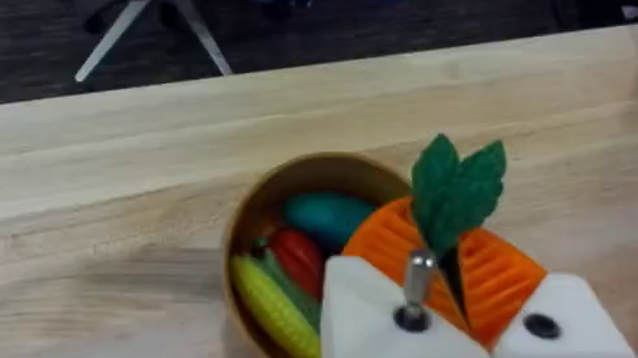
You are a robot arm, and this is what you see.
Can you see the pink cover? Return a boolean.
False
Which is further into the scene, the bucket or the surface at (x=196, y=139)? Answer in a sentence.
That would be the surface at (x=196, y=139).
